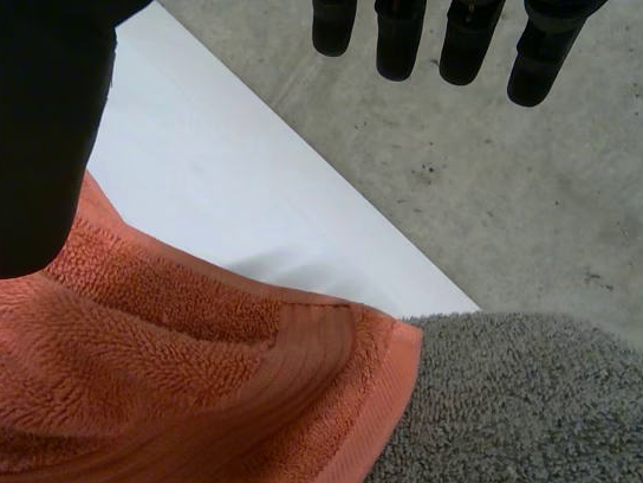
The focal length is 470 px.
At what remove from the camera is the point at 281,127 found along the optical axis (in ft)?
1.843

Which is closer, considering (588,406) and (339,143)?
(588,406)

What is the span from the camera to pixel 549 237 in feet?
1.621

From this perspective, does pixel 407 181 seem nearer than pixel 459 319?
No

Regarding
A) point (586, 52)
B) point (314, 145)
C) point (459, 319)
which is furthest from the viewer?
point (314, 145)

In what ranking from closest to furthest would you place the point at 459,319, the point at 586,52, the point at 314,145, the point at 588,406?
the point at 588,406 < the point at 459,319 < the point at 586,52 < the point at 314,145

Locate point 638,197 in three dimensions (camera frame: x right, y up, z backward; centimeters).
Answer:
(30.8, 4.3, -45.3)

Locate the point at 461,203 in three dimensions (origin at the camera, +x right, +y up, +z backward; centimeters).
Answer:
(15.7, 4.3, -52.6)

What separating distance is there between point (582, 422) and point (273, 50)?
55.4cm

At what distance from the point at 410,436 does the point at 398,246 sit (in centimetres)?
35.7

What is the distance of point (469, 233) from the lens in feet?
1.731

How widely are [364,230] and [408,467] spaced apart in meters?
0.341

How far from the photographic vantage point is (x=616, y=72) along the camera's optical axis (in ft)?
1.457

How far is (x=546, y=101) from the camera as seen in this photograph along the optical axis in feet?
1.553

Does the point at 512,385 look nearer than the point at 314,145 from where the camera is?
Yes

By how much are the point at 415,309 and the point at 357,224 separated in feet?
0.366

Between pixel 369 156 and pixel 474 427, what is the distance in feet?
1.414

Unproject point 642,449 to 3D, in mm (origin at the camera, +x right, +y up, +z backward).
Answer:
(94, -61, -137)

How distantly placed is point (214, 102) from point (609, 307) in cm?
45.9

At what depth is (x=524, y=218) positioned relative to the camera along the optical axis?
50.1cm

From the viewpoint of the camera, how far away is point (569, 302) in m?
0.496

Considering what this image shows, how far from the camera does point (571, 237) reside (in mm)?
485

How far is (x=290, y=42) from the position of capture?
1.907 feet
